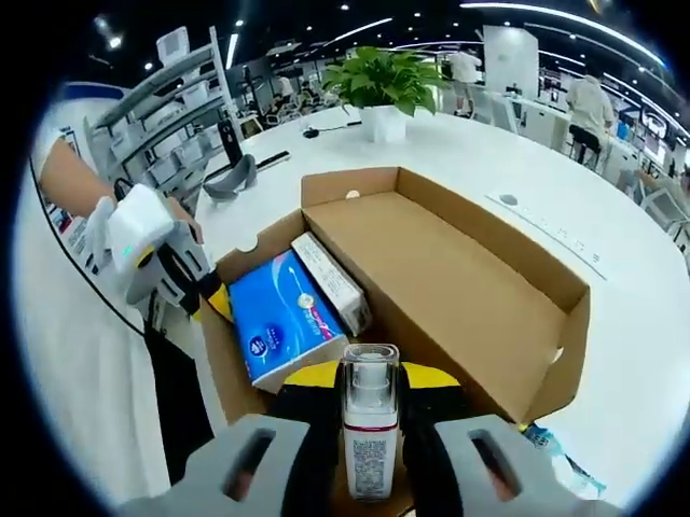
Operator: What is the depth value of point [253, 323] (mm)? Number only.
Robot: 197
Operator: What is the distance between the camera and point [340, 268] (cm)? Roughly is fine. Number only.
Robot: 22
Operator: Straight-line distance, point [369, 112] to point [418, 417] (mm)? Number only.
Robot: 714
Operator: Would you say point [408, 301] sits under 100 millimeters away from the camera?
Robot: no
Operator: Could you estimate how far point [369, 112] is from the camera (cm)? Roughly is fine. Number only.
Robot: 57
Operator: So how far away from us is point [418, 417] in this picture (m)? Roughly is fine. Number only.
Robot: 0.06
